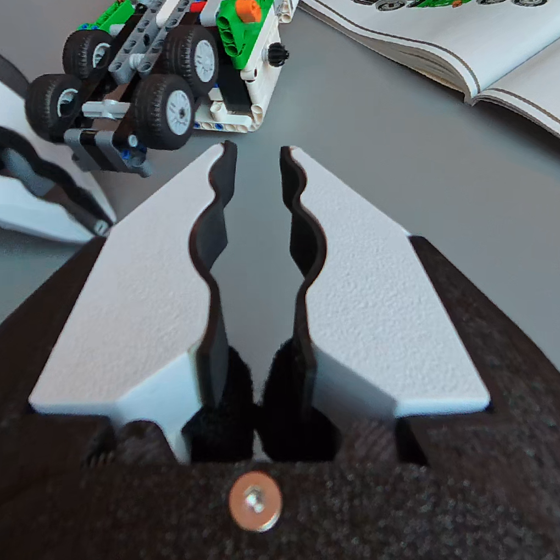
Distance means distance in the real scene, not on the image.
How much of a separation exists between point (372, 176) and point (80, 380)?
0.657 feet

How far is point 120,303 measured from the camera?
8.0 centimetres

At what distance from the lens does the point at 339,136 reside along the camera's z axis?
254mm

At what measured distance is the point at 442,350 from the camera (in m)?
0.075

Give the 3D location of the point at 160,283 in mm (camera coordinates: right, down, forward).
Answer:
(-23, 0, 84)

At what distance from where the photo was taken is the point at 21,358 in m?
0.072

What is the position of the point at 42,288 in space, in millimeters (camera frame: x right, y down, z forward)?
(-45, 1, 83)

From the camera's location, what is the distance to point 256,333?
0.211 m

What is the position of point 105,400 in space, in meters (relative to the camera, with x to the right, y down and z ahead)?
(-0.025, 0.016, 0.067)

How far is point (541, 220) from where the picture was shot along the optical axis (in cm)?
21.0

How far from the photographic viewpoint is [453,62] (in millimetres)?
236

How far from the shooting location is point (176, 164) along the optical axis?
10.57 inches

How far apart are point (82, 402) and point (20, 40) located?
1.487ft

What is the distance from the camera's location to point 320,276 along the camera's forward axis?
86 mm

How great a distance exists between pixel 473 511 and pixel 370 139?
224 millimetres
